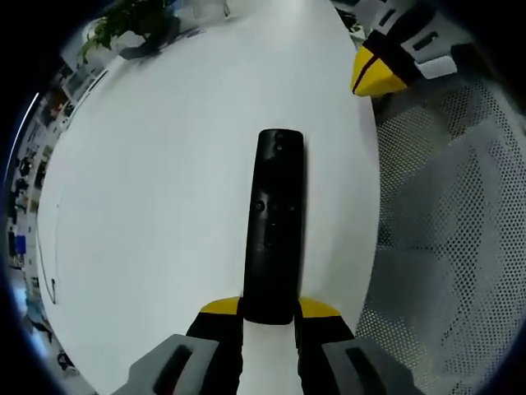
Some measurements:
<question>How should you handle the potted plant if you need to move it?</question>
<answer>Hold it by its pot and keep it upright so the leaves aren't damaged and nothing spills.</answer>
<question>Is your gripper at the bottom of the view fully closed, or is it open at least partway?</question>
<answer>It is open partway, with a gap between its two yellow-tipped fingers.</answer>
<question>Depth estimate for the round white table @ column 164, row 206, please. Report lengths in centimeters. Digits only.</question>
<answer>13.7</answer>
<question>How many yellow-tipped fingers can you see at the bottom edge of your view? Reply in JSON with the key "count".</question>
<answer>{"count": 2}</answer>
<question>Could you tell me the width of the long black plastic remote control @ column 272, row 226? Report lengths in centimeters. Digits only.</question>
<answer>3.8</answer>
